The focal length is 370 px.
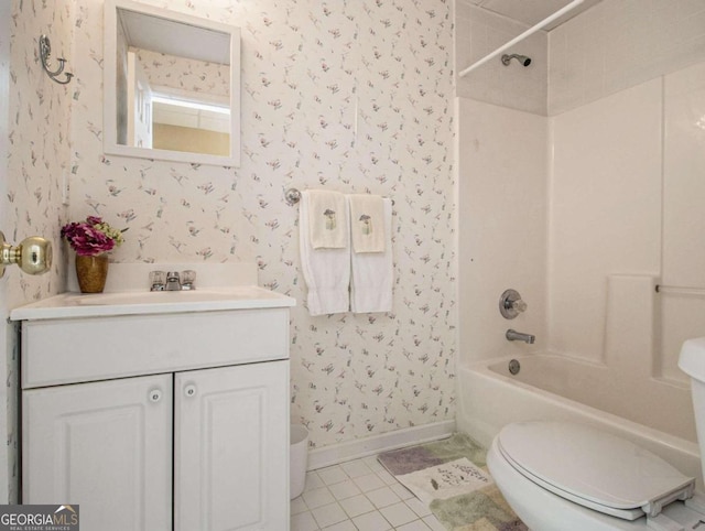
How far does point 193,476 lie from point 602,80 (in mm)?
2583

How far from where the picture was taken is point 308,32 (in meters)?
1.64

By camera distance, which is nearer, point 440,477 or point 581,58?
point 440,477

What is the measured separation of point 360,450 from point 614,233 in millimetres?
1705

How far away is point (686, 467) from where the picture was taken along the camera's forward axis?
3.47ft

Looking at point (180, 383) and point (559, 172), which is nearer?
point (180, 383)

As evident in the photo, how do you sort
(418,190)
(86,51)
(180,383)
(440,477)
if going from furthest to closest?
(418,190), (440,477), (86,51), (180,383)

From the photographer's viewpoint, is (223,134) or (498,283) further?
(498,283)

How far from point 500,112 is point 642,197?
84 cm

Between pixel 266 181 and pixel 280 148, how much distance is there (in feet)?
0.53

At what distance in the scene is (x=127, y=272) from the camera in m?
1.37

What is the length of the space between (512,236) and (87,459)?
2105 mm

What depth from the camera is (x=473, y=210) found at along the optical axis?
1999mm

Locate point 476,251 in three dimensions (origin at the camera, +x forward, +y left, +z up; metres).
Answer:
(2.01, -0.68, 0.08)

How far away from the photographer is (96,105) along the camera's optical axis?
1.33 metres

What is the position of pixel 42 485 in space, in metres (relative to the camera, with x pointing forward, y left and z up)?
(0.86, 0.73, -0.51)

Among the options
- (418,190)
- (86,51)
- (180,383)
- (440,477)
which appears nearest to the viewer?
(180,383)

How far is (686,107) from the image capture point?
1646 millimetres

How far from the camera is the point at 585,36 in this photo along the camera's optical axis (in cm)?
208

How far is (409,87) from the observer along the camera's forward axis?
1866 mm

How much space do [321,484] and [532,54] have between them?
103 inches

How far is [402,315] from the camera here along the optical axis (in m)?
1.86

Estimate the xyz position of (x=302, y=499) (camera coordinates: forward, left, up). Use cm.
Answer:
(144, 20, -92)
